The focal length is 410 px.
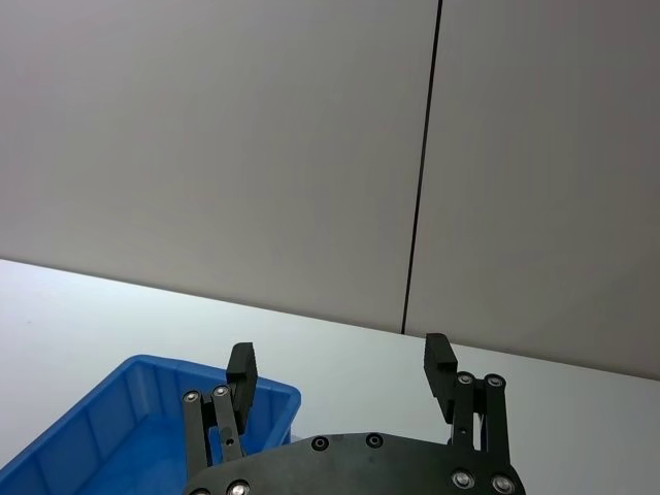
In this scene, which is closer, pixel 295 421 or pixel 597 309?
pixel 295 421

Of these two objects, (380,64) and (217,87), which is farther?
(217,87)

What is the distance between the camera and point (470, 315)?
53.2 centimetres

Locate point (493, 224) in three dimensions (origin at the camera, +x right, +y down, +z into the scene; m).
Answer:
(0.196, -0.028, 0.480)

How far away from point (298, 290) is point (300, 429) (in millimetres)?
223

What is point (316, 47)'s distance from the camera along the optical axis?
0.46m

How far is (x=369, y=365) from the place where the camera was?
49.9cm

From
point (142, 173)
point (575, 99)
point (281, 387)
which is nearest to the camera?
point (281, 387)

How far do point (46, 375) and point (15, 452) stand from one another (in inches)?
4.24

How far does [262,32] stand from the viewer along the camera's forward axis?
18.65 inches

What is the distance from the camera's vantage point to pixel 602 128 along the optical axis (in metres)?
0.41

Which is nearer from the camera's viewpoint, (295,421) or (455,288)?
(295,421)

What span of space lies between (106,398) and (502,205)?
45.4 centimetres

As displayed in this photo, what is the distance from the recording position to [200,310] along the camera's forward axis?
0.60 metres

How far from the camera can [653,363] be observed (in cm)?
48.4

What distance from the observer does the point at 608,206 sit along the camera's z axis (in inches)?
17.20

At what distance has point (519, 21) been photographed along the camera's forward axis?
0.40 meters

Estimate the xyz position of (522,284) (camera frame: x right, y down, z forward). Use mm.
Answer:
(238, 44, 496)

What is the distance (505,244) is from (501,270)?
34 millimetres

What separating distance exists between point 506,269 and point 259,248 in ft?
1.09

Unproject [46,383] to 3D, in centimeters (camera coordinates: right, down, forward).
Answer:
(-32.2, 15.5, 46.1)

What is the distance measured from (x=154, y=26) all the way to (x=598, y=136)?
531mm

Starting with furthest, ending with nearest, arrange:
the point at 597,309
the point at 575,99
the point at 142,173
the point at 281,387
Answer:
the point at 142,173 → the point at 597,309 → the point at 575,99 → the point at 281,387
